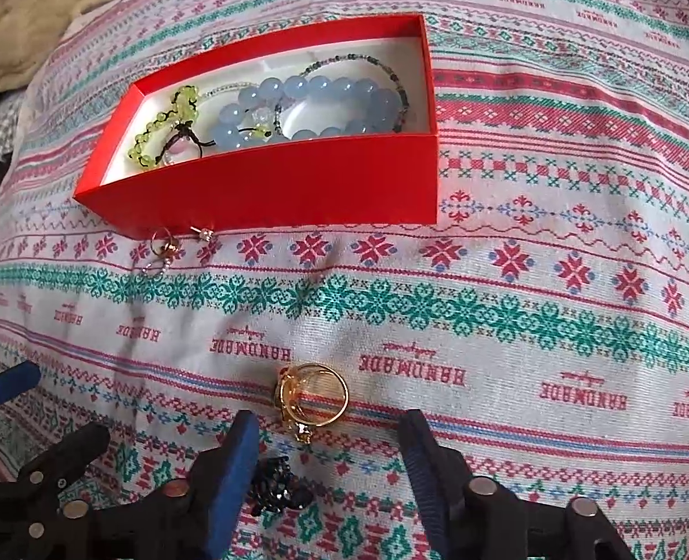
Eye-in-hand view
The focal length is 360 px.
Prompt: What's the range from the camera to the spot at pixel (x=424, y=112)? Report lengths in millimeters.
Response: 130

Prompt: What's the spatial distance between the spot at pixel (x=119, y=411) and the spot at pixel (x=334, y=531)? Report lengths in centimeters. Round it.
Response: 13

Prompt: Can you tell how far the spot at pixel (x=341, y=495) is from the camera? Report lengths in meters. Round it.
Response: 0.12

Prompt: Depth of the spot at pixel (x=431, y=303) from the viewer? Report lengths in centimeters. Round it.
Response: 14

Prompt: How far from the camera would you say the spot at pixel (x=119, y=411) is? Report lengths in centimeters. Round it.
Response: 15

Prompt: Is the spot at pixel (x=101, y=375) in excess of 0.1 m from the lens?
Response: yes

